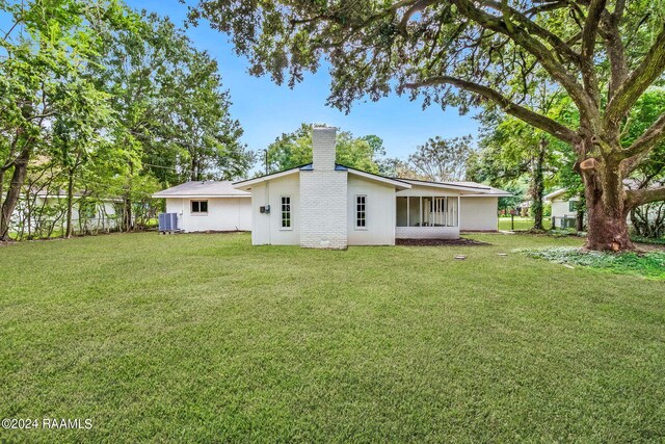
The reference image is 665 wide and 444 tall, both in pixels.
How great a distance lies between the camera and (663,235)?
14047 millimetres

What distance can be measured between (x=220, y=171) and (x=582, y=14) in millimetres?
28534

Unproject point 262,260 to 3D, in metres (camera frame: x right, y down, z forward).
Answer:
(-1.97, 1.08, 8.18)

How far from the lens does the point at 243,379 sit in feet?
8.41

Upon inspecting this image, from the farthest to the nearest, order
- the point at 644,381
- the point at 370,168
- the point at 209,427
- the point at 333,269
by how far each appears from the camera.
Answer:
the point at 370,168
the point at 333,269
the point at 644,381
the point at 209,427

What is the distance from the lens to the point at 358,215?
11.5 meters

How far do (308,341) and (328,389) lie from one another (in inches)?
35.6

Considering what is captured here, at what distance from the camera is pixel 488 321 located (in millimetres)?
3883

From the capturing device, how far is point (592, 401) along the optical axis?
227 centimetres

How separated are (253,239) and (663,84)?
16.6 metres

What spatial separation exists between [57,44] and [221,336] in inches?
471

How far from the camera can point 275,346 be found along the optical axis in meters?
3.16

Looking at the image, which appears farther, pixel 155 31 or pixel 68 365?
pixel 155 31

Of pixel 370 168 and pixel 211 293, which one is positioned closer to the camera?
pixel 211 293

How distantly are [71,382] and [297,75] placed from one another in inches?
370

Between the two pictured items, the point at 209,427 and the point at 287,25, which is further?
the point at 287,25

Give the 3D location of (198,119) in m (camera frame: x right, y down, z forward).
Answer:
(-11.18, -8.61, 24.39)

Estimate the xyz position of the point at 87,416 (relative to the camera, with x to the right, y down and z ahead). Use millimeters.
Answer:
(-1773, 1408, 2111)

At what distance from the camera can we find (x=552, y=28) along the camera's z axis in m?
10.7

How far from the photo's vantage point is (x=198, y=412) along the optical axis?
7.02 ft

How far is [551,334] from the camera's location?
3.51m

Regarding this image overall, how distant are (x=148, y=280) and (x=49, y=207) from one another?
13743 millimetres

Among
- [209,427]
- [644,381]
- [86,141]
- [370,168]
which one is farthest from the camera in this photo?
[370,168]
